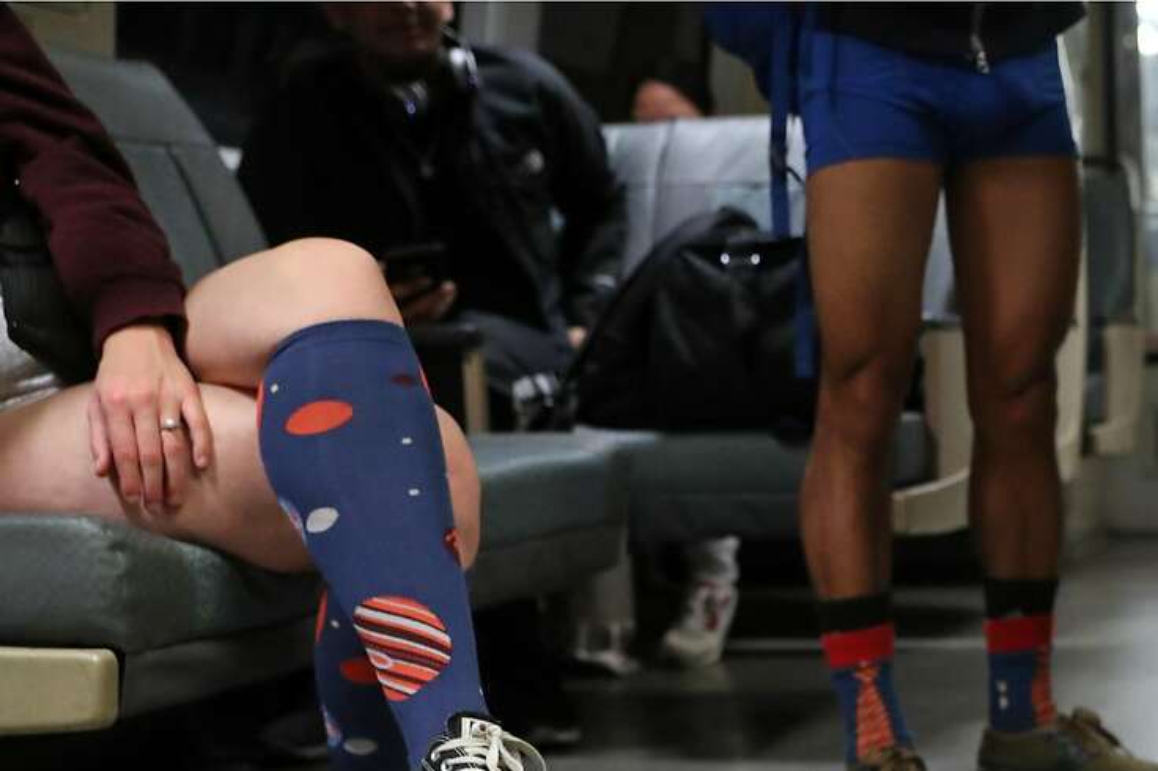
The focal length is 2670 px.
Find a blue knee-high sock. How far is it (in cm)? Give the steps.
Location: (375, 512)
Endpoints: (318, 328), (442, 727)
Apparent span = √((442 − 318)² + (727 − 328)²) = 418 px
Real span ≈ 33.5 cm
Distance = focal length × real span ÷ apparent span = 2670 × 33.5 ÷ 418 = 214.0 cm
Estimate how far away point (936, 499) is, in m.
3.699
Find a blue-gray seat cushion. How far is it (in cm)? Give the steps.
Location: (729, 480)
Endpoints: (620, 488), (929, 461)
Apparent span = √((929 − 620)² + (488 − 461)²) = 310 px
Real span ≈ 43.8 cm
Distance = focal length × real span ÷ apparent span = 2670 × 43.8 ÷ 310 = 377.2 cm
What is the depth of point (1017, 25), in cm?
269.1
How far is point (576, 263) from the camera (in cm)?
428.7
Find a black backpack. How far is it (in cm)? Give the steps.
Location: (697, 337)
Endpoints: (564, 425), (804, 261)
Apparent span = √((804 − 564)² + (425 − 261)²) = 291 px
Real span ≈ 40.4 cm
Distance = focal length × real span ÷ apparent span = 2670 × 40.4 ÷ 291 = 370.7 cm
